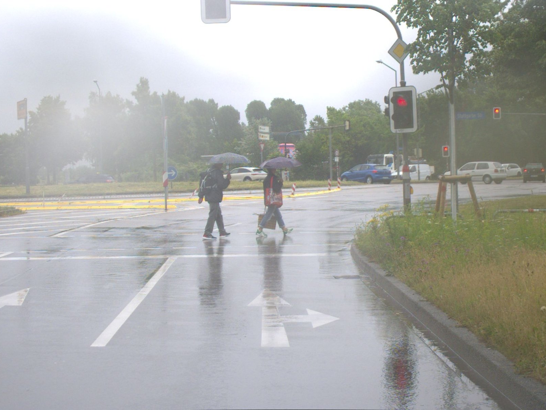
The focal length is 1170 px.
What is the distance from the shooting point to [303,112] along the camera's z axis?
62275 mm

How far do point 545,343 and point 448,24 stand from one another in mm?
9697

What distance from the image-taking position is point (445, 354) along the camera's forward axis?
32.6 feet

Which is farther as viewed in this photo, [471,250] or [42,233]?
[42,233]

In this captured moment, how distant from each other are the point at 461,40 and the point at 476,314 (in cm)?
813

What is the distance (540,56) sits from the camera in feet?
108

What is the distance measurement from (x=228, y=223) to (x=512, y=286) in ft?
44.5

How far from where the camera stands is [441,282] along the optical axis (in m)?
13.4

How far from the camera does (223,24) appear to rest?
2546 centimetres

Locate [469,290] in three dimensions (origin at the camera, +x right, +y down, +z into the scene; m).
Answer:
(2.04, 0.88, 12.16)

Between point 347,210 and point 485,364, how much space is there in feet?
151

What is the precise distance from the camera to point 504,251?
14834mm

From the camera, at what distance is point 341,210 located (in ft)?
206

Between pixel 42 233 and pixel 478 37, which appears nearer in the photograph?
pixel 478 37

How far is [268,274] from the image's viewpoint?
2535cm

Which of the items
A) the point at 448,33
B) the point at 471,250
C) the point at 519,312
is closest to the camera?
the point at 519,312

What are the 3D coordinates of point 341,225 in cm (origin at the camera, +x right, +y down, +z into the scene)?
(366, 108, 6275)

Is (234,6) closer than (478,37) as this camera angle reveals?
No

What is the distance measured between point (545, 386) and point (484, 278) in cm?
569

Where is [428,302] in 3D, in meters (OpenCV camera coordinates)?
(1.64, 1.02, 12.32)

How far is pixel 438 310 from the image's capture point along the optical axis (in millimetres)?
11762

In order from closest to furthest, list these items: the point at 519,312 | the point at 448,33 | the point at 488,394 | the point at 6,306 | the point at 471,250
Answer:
the point at 488,394, the point at 519,312, the point at 6,306, the point at 471,250, the point at 448,33

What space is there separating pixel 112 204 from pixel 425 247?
28247mm
